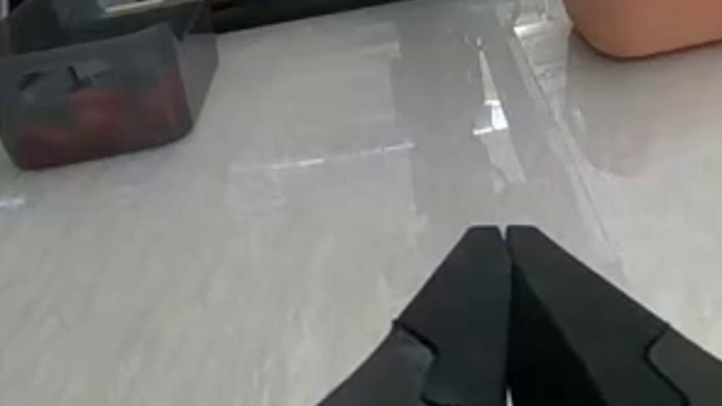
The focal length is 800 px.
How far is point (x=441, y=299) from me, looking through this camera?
approx. 8.2 cm
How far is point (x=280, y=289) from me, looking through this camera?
approx. 38.1 cm
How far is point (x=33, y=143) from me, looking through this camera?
approx. 54.0 cm
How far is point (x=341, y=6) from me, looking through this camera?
approx. 73.1 cm
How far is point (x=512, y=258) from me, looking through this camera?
approx. 9.4 cm
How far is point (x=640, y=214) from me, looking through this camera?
approx. 36.9 cm
